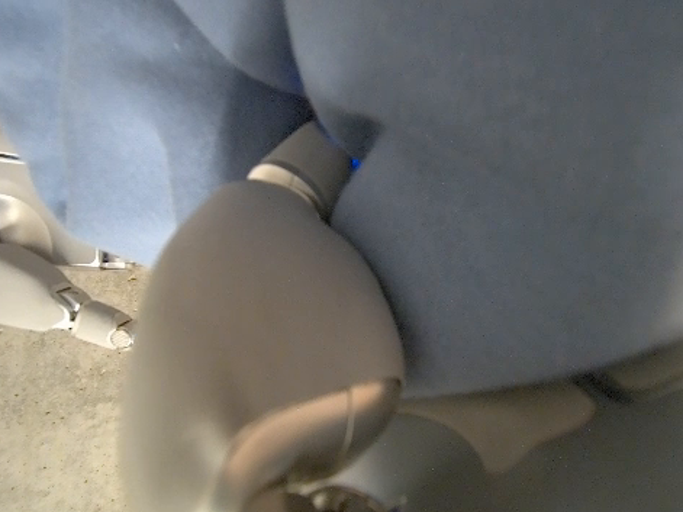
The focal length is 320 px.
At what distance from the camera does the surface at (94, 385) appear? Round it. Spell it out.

twenty-two inches

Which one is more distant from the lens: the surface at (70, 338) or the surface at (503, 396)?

the surface at (70, 338)

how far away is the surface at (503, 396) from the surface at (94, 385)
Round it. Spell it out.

twenty-six inches

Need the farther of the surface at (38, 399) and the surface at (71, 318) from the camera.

the surface at (38, 399)

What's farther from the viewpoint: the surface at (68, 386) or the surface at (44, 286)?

the surface at (68, 386)

